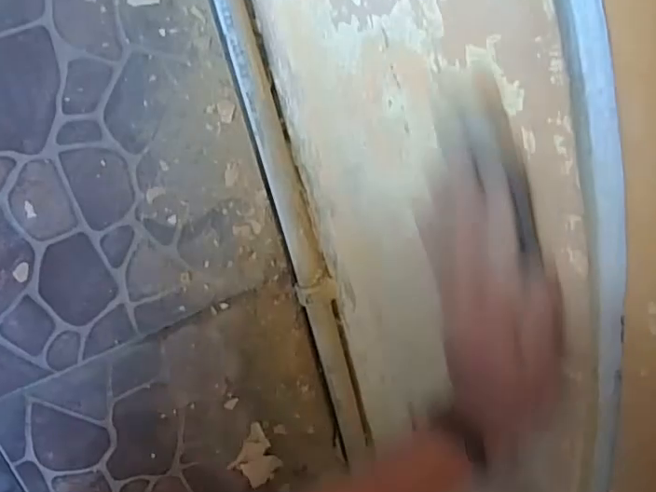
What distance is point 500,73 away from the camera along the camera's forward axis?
27.0cm

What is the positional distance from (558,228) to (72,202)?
1.069ft

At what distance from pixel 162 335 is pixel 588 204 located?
0.336 metres

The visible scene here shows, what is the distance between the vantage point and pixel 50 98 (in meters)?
0.363

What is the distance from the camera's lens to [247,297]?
1.582 feet

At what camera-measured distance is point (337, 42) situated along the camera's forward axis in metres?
0.358

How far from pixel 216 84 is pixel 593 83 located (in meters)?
0.290

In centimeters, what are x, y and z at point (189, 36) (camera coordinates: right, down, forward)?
(-10.5, -16.2, 41.2)

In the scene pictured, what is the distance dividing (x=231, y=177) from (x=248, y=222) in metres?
0.042

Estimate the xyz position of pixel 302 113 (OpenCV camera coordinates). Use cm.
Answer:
(-1.9, -10.1, 42.8)

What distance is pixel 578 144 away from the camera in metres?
0.253

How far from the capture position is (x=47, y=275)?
387 mm

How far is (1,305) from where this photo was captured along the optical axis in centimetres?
37.0

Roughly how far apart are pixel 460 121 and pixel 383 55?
72 millimetres

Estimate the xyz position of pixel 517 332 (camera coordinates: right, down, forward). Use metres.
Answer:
(0.101, 0.046, 0.290)

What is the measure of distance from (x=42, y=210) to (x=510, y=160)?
313 millimetres

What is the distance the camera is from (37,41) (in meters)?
0.348

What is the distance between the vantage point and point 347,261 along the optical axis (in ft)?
1.526
